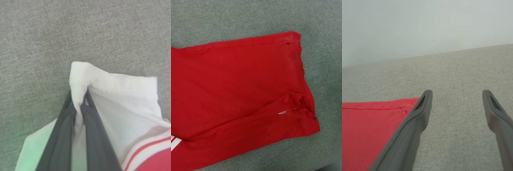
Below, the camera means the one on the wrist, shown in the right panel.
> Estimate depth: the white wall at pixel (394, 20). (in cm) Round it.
Estimated at 50 centimeters.
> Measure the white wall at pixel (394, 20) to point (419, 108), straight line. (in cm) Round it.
Approximately 50 centimeters.
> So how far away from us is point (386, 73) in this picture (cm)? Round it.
Somewhere near 34 centimeters.
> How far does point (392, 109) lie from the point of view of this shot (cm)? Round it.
Somewhere near 24 centimeters.
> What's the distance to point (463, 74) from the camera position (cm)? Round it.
Maybe 27 centimeters.
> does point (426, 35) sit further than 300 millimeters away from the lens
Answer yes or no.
yes
